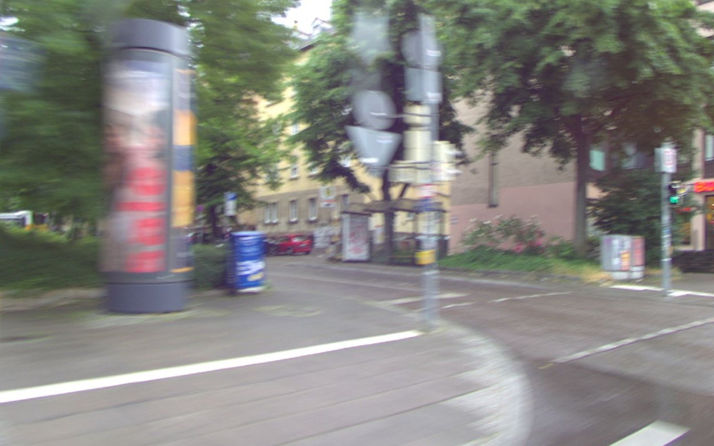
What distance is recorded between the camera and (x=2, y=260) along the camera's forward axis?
414 inches

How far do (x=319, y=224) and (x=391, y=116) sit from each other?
34598mm

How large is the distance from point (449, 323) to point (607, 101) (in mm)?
15885

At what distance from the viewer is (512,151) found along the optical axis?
30.4 metres

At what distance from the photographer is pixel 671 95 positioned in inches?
684

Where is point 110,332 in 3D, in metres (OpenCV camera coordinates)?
(-3.49, 1.50, 7.88)

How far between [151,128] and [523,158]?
23844mm

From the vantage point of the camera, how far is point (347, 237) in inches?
1006

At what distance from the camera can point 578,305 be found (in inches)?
470

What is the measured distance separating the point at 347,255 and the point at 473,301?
13.4 meters

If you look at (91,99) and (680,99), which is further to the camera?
(680,99)

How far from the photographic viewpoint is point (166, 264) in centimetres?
943

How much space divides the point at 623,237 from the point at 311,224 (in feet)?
94.3

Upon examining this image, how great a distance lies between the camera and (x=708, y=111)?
18927 mm

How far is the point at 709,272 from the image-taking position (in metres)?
21.4

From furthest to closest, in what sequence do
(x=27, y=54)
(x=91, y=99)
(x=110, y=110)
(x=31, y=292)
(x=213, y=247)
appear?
(x=213, y=247) → (x=91, y=99) → (x=31, y=292) → (x=110, y=110) → (x=27, y=54)

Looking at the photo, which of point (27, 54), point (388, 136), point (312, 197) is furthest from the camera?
point (312, 197)

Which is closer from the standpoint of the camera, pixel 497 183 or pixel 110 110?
pixel 110 110

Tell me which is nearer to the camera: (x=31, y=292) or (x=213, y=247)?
(x=31, y=292)

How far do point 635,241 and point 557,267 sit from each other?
278 cm

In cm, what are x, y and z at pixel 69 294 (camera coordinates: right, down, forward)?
(-565, 135, 1094)

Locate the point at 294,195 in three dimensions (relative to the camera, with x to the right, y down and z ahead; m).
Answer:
(-5.08, -2.15, 45.94)

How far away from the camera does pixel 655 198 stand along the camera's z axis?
19103mm
